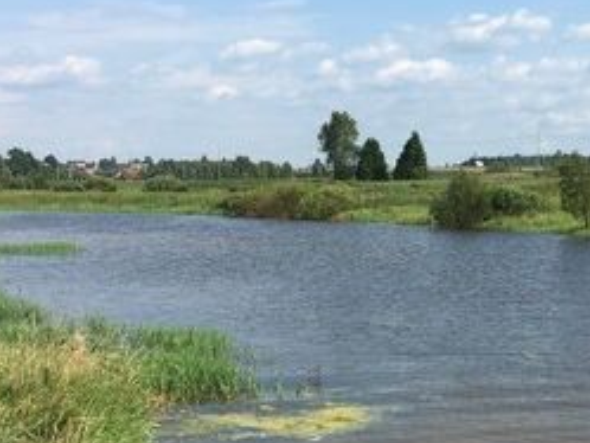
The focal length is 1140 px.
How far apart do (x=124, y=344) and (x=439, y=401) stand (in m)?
5.30

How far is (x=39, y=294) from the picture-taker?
118 ft

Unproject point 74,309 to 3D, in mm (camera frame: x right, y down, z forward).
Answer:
(-5931, 2405, 31674)

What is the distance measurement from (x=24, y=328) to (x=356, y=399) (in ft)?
21.4

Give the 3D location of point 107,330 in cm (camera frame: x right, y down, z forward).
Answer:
(-355, 210, 2222)

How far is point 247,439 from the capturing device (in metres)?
16.5

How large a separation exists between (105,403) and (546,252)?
4395 centimetres

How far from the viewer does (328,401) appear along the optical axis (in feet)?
62.9

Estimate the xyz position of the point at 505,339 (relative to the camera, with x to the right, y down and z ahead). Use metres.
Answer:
(4.86, 2.73, 25.93)

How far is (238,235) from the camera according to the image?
71801 millimetres

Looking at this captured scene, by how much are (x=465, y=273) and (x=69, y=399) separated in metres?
32.6

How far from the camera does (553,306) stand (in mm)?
32280

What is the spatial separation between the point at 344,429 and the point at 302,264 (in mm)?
32269

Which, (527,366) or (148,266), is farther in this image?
(148,266)

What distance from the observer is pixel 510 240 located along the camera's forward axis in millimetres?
64072

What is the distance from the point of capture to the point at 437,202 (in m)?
78.6

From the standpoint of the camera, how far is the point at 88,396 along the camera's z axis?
12701 mm

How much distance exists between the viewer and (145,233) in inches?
2972

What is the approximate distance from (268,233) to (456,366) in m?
52.5
